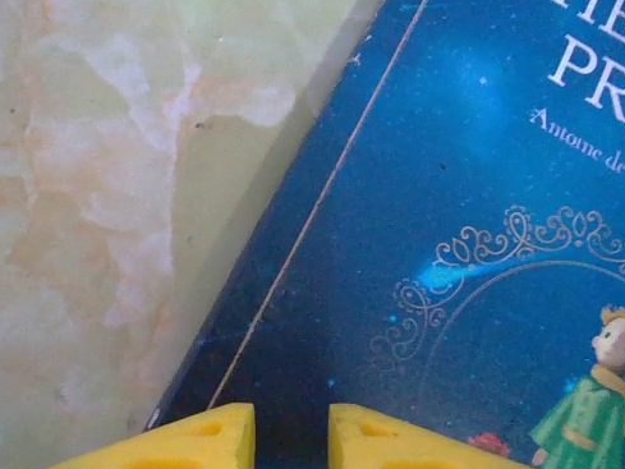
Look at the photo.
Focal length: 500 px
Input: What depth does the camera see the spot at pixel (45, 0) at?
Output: 10.0 cm.
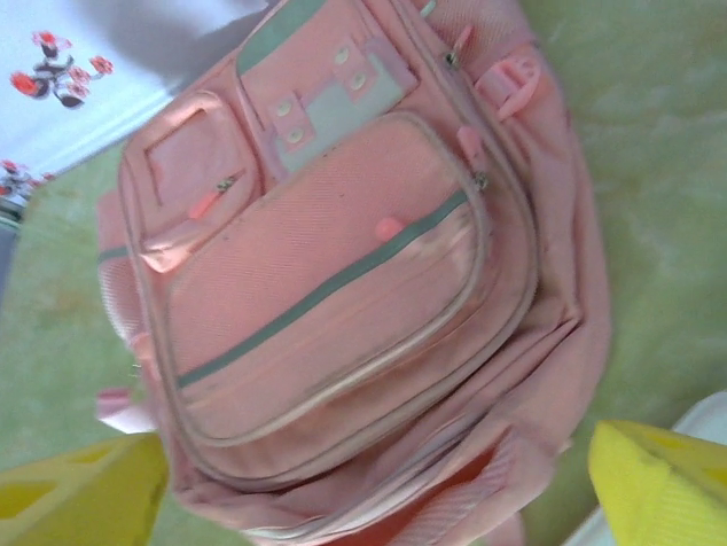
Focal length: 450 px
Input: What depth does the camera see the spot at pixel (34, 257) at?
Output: 56.9 cm.
